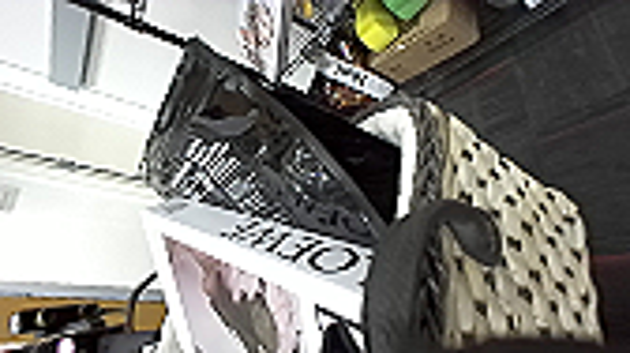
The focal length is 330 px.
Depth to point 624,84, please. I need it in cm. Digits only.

93.6

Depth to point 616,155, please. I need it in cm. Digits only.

91.6

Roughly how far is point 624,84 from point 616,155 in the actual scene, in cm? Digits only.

21.2

